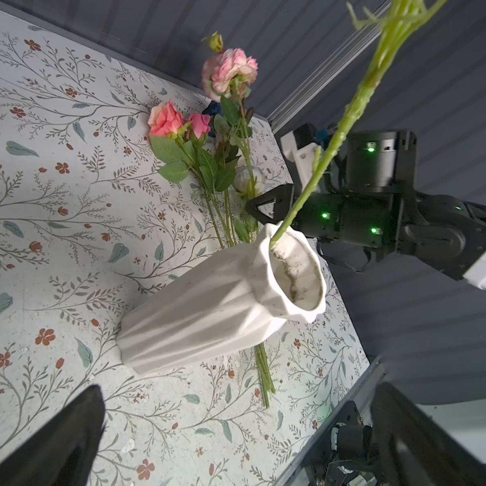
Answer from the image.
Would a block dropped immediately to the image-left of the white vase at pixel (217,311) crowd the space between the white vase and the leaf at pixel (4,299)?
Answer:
Yes.
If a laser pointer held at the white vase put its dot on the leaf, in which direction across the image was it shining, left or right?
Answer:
Left.
